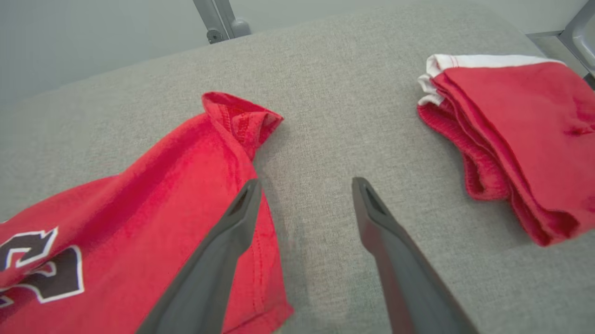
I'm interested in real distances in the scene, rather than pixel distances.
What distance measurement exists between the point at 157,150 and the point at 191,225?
0.063m

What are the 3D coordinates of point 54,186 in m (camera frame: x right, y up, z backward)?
(-0.241, -0.020, -0.216)

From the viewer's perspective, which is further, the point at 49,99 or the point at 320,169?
the point at 49,99

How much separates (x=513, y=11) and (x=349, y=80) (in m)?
0.729

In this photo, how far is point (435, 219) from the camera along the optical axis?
167 millimetres

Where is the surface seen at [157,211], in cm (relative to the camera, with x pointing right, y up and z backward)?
(-10.3, -3.4, -16.8)

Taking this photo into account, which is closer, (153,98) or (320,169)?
(320,169)

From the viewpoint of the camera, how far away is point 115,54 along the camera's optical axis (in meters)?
0.548

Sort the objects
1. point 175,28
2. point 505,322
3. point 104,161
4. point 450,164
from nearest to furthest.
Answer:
point 505,322 < point 450,164 < point 104,161 < point 175,28

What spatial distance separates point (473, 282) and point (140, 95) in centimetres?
36.3

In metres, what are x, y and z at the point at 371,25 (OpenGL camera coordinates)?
(0.094, 0.177, -0.283)

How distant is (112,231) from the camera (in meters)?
0.162

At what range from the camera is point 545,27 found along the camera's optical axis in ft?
2.071

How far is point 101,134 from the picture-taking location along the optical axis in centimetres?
24.1

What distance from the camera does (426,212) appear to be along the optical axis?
17.0cm

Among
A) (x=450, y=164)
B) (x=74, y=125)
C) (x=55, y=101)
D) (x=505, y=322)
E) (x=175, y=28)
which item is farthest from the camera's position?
(x=175, y=28)

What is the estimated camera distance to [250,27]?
0.566 meters

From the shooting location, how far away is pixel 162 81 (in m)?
0.273

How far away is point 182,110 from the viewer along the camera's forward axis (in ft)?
0.790

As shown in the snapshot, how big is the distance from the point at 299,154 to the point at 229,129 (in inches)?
2.44

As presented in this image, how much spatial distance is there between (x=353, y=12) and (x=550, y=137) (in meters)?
0.270

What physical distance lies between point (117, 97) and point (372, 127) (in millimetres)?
297

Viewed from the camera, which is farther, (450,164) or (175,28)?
(175,28)
